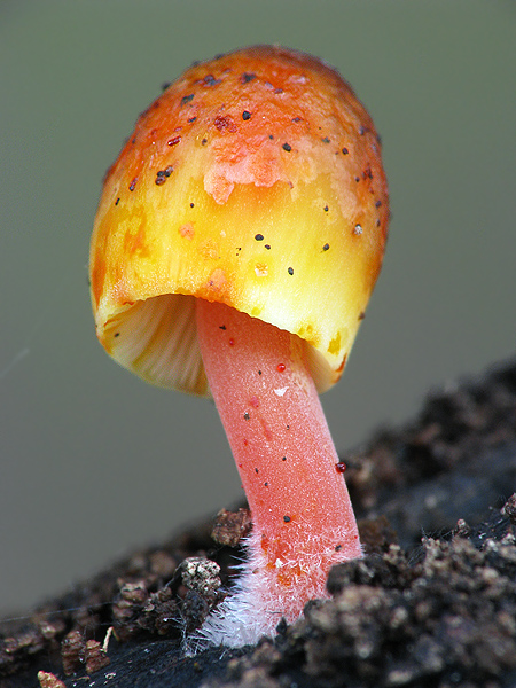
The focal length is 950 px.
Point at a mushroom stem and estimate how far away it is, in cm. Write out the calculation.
Location: (273, 471)
Edges: (256, 320), (294, 619)
Apparent size = √((294 − 256)² + (619 − 320)²) = 301 px
Actual size ≈ 1.3 cm
Depth = focal length × actual size / apparent size = 950 × 1.3 / 301 = 4.1 cm
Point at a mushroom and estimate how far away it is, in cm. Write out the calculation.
Location: (251, 294)
Edges: (233, 55), (274, 628)
Apparent size = √((274 − 233)² + (628 − 55)²) = 574 px
Actual size ≈ 2.4 cm
Depth = focal length × actual size / apparent size = 950 × 2.4 / 574 = 4.0 cm
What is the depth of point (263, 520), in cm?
4.2
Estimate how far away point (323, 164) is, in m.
0.039
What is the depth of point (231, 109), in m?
0.039
